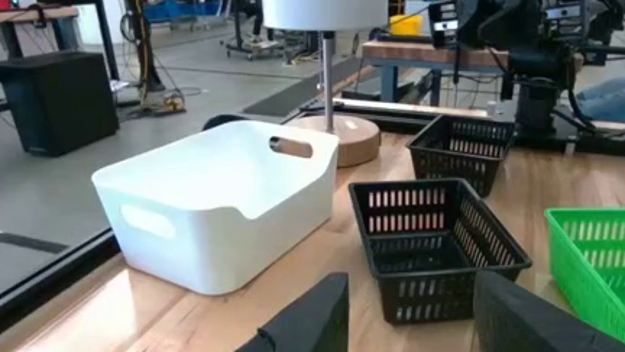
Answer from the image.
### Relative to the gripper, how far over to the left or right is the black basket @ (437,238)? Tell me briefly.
For the black basket @ (437,238): 4.7 cm to the right.

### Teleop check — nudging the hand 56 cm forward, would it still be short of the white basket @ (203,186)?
no

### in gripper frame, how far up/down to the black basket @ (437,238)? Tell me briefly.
It's 11.7 cm down.

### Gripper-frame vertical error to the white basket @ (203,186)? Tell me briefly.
Move 7.3 cm down.

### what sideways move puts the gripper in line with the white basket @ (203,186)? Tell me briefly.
Roughly 17.8 cm to the left for the white basket @ (203,186).

